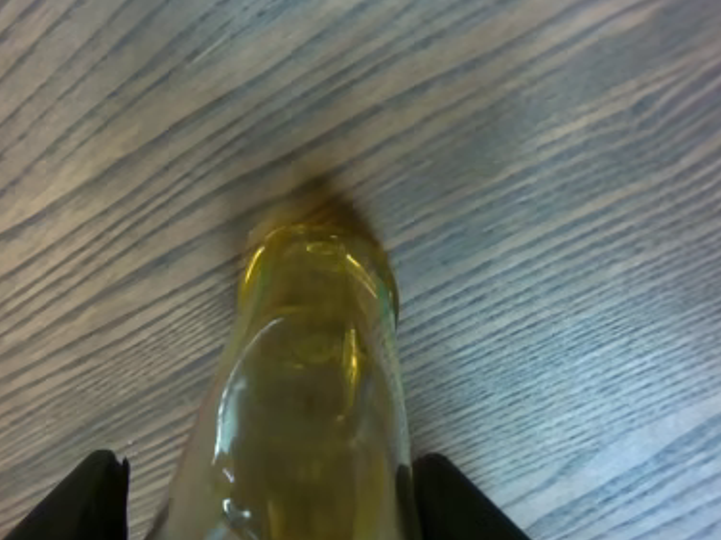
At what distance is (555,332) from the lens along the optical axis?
0.191m

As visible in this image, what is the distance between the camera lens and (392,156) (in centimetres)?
17.4

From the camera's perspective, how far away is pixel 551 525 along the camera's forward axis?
215mm

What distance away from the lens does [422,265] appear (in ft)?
0.605

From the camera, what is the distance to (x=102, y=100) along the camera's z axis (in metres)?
0.167

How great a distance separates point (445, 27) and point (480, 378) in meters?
0.103

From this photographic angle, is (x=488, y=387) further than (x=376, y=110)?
Yes

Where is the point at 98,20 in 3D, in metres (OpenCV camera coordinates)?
(-0.071, -0.068, 0.160)

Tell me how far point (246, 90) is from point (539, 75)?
0.254 feet

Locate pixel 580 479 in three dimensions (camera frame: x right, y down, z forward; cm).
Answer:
(6.9, 6.7, 20.9)

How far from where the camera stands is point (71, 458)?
20.8 cm

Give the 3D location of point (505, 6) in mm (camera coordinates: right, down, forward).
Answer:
(36, -67, 161)

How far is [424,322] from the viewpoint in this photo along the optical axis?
19.1 cm

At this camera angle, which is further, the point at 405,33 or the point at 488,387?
the point at 488,387

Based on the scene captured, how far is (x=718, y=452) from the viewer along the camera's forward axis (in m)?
0.205

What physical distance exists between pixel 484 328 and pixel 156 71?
0.120 metres

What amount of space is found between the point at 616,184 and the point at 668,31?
0.040m

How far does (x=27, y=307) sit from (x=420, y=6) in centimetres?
14.9

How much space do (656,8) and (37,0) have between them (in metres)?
0.161

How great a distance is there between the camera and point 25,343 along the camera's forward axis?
0.193 metres
